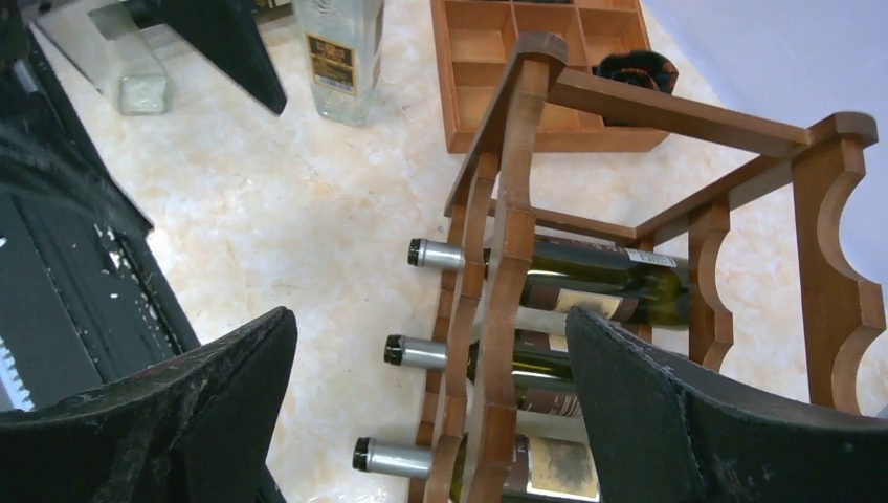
If I want to set a napkin beside the black round cap @ 361,445 on the side away from the bottle @ 553,476, which side of the black round cap @ 361,445 is that in the image, right or left?
left
If the arm picks up the bottle @ 553,476 and sets it down on the black round cap @ 361,445, is its sideways motion in the image leftward?
yes
After exchanging the two side halves of this picture, would the right half contain the part of the wine rack @ 808,157?
no
